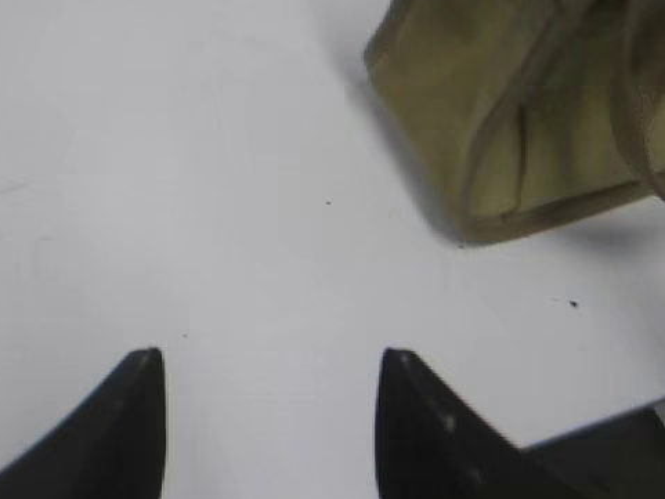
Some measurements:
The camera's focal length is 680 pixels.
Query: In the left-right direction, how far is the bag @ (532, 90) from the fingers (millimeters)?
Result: Approximately 129 mm to the right.
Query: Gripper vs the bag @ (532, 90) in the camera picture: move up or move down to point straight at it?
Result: Camera frame says up.
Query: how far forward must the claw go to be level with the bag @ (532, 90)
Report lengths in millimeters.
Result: Approx. 232 mm.
